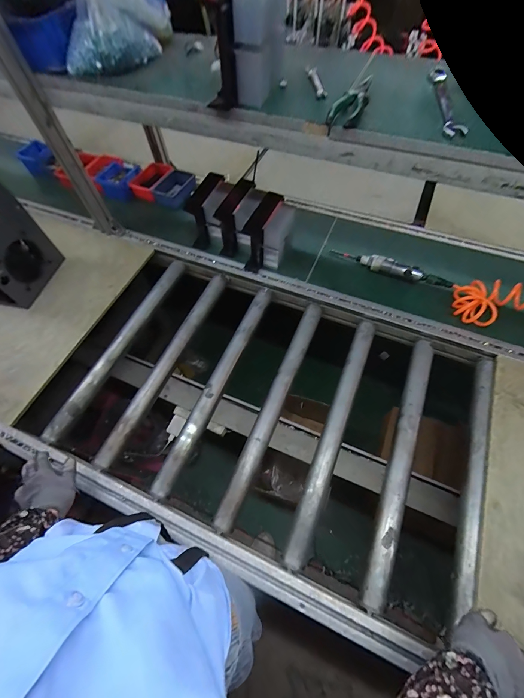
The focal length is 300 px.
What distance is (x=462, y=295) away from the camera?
77.1 centimetres

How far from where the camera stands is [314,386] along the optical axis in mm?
1309

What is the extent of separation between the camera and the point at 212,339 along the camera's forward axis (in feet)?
4.837

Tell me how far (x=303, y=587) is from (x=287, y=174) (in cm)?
115.2

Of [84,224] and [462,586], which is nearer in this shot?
[462,586]

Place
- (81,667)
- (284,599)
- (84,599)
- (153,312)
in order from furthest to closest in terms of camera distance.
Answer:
(153,312) → (284,599) → (84,599) → (81,667)

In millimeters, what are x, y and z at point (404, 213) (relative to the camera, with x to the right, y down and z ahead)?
(473, -450, 999)

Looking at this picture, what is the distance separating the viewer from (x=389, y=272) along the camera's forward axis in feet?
2.715

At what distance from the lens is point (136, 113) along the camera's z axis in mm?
613

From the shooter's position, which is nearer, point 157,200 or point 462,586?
point 462,586

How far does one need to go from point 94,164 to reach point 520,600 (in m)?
1.688

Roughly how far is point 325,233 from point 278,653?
4.433 feet

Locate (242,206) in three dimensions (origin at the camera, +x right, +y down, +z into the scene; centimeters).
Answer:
(-5.4, -39.1, 82.6)

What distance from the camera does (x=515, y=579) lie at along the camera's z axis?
522mm

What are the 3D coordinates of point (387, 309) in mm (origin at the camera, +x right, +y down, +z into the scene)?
(331, -103, 795)

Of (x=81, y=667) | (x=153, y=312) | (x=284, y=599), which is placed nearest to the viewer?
(x=81, y=667)

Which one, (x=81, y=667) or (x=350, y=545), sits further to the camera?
(x=350, y=545)

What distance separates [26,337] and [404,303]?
3.400 feet

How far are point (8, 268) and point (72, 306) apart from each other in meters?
0.167

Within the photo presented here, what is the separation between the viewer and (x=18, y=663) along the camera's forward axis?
159 mm

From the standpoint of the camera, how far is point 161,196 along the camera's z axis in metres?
1.009

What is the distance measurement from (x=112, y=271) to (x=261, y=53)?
65.3 centimetres

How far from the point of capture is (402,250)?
2.989ft
